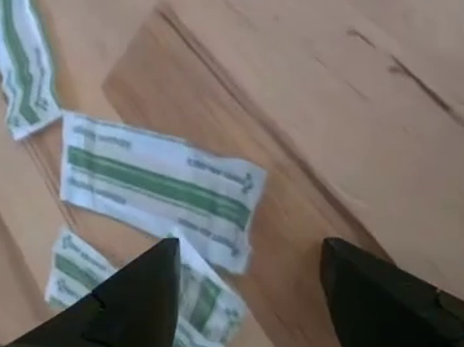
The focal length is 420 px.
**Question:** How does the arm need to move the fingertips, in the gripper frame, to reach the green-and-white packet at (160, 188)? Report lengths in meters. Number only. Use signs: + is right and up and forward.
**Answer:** (-0.029, 0.005, 0.034)

